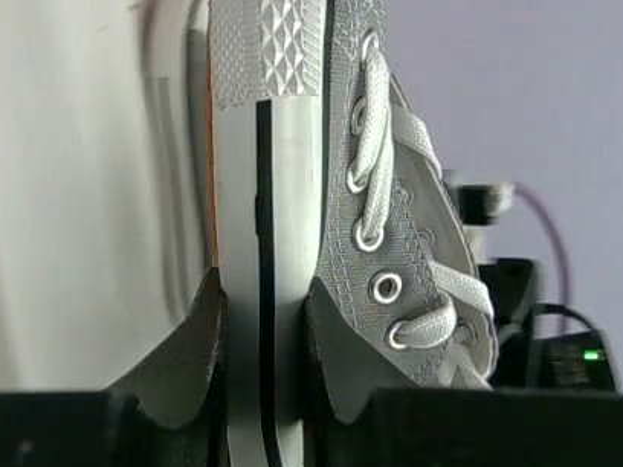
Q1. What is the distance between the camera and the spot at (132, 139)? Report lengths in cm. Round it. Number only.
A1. 36

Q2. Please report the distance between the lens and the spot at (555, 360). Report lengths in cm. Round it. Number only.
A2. 34

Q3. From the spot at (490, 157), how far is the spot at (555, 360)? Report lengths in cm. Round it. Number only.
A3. 40

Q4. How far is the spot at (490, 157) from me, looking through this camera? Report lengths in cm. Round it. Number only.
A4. 71

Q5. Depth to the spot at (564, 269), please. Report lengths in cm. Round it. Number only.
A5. 71

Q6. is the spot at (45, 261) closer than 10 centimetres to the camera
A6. No.

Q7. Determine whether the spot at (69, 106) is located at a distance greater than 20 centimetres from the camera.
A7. Yes.

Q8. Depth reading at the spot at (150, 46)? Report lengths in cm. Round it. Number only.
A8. 39

